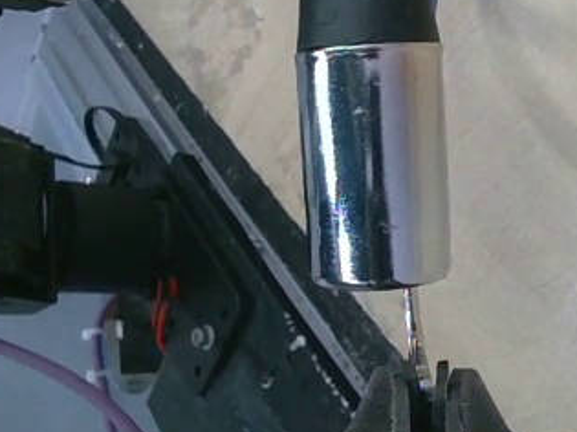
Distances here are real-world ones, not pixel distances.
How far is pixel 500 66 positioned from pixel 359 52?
0.628 feet

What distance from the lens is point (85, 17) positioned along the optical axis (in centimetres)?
64.7

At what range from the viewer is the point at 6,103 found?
2.412 feet

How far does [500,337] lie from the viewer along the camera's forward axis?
0.29m

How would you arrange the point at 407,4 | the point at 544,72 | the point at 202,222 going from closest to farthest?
the point at 407,4 → the point at 544,72 → the point at 202,222

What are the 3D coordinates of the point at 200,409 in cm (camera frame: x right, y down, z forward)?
(-4.6, 10.5, 45.0)

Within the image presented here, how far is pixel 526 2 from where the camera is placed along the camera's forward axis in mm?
291

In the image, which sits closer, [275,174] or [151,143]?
[275,174]

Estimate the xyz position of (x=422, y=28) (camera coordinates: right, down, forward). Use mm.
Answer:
(21, -30, 125)

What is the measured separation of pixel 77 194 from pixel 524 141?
0.26 metres

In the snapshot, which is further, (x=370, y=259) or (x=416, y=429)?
(x=370, y=259)

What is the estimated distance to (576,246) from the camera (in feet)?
0.87

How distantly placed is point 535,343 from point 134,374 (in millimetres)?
299

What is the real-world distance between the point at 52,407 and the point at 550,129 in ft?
1.53

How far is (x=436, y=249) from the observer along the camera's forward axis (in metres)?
0.13

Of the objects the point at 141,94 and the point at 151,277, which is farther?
the point at 141,94

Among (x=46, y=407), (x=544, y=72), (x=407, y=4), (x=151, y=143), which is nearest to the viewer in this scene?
(x=407, y=4)

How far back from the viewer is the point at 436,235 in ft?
0.42

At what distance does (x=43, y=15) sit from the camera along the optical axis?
2.315ft

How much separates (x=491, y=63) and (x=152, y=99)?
29.0cm

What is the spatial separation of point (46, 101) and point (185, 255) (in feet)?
0.94

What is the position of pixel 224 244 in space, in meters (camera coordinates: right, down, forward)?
(-0.032, 0.015, 0.446)

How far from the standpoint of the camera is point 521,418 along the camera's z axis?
279mm
